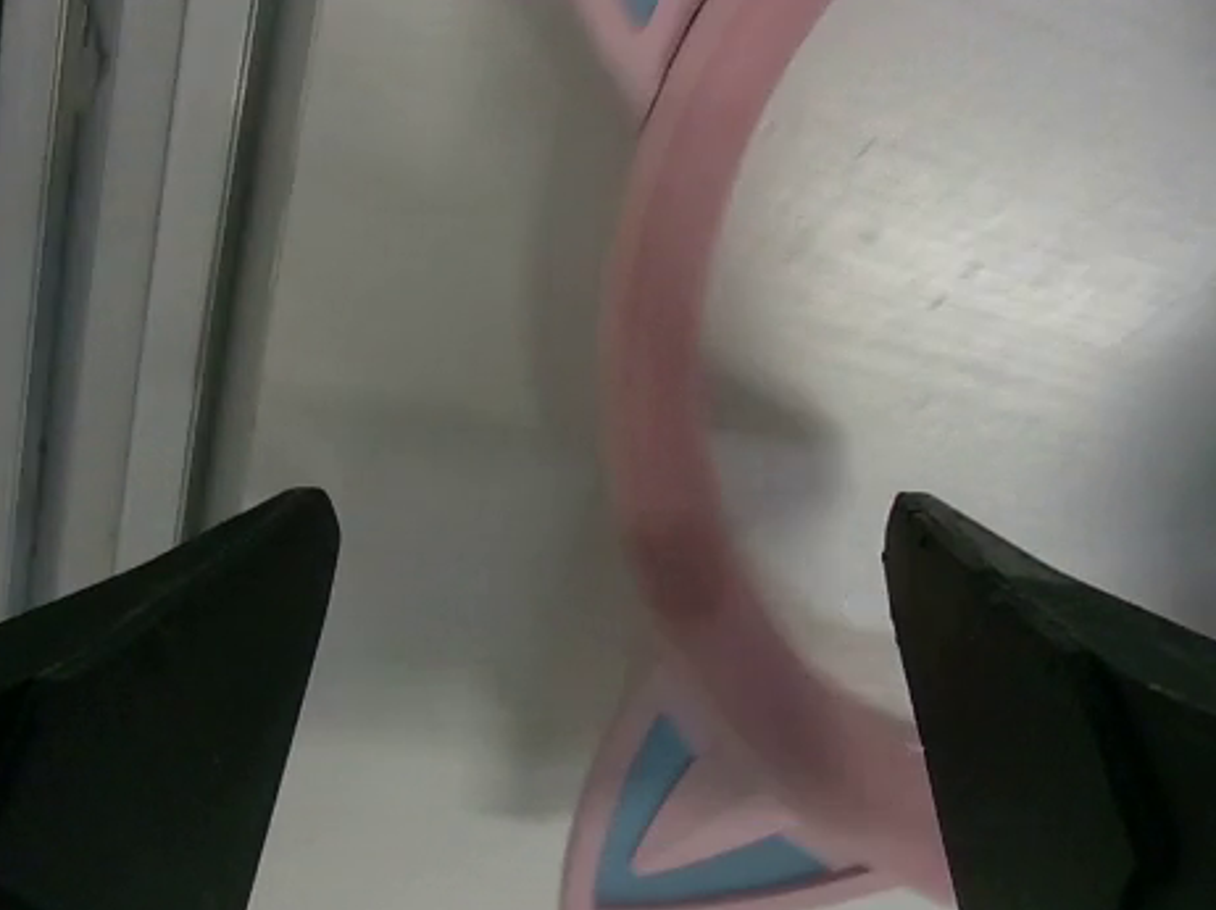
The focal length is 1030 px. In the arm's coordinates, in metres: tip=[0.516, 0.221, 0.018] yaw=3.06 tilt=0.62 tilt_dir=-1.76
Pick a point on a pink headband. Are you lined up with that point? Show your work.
Pink headband: pixel (751, 792)
Where the gripper would land if lowered vertically: (602, 495)
Offset right in the picture: about 0.025 m
Offset up in the picture: about -0.057 m
Picture right, in the arm's axes = (cos(yaw), sin(yaw)) = (cos(3.06), sin(3.06)) = (-0.997, 0.082)
Picture up, in the arm's axes = (-sin(yaw), cos(yaw)) = (-0.082, -0.997)
Move = offset right * picture right + offset up * picture up = 0.025 * (-0.997, 0.082) + (-0.057) * (-0.082, -0.997) = (-0.020, 0.059) m
New position = tip + move = (0.516, 0.221) + (-0.020, 0.059) = (0.496, 0.280) m
Distance to move = sqrt((-0.020)^2 + 0.059^2) = 0.062 m
Lined up (within 0.02 m)? 0.062 >= 0.02, so no
